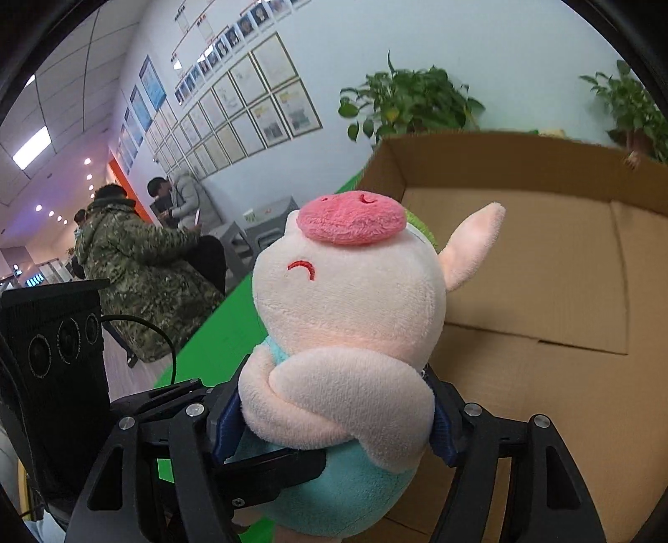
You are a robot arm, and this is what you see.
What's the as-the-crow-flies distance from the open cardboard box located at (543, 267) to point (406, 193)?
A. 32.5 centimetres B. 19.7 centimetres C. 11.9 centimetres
B
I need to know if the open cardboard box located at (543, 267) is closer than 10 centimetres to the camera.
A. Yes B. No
B
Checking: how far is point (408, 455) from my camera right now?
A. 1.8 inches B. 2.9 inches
B
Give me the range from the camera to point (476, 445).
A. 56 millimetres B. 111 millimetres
A
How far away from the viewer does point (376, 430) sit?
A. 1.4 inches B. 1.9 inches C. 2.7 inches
C
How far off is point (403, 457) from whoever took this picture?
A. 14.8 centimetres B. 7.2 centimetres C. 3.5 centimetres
B
